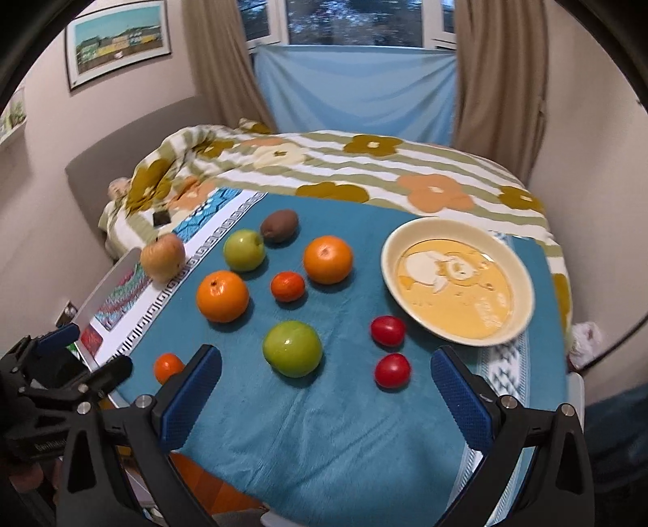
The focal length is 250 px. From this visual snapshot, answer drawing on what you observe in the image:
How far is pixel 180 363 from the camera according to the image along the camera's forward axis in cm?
21.8

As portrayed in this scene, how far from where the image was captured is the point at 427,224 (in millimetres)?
321

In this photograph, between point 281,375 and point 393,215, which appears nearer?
point 281,375

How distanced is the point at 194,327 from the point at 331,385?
0.581ft

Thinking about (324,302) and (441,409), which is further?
(324,302)

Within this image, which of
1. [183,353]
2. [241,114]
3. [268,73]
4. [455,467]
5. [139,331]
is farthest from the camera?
[241,114]

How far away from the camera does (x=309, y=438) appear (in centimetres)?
18.4

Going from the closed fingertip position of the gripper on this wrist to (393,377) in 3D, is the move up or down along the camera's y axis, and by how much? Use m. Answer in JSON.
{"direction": "down", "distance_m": 0.050}

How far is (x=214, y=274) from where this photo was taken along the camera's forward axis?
259 millimetres

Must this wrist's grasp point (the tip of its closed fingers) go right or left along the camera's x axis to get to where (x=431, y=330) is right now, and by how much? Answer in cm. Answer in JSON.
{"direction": "right", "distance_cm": 9.6}

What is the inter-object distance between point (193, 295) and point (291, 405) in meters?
0.198

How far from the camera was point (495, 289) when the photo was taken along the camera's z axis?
0.265 meters

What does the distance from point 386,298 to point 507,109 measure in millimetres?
1441

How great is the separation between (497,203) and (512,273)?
2.122 feet

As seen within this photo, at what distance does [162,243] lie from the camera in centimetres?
29.0

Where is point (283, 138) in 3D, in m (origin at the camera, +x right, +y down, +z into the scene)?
(-0.222, -0.744, 1.175)

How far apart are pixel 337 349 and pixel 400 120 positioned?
1.523 metres

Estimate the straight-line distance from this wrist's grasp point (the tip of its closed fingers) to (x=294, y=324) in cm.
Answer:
9.1

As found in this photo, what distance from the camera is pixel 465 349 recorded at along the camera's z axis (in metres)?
0.225

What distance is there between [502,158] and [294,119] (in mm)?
1368

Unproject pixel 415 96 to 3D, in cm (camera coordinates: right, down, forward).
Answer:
(53.7, -107.0, 111.8)

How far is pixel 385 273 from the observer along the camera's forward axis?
260 mm

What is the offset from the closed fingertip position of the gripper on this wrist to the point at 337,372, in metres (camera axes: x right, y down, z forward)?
(0.011, 0.054, 0.096)

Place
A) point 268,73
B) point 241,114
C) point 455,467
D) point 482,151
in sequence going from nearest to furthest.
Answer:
point 455,467
point 482,151
point 268,73
point 241,114

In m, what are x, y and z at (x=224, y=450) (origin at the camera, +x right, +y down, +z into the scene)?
(-0.091, 0.158, 0.173)

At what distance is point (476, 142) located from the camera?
105.4cm
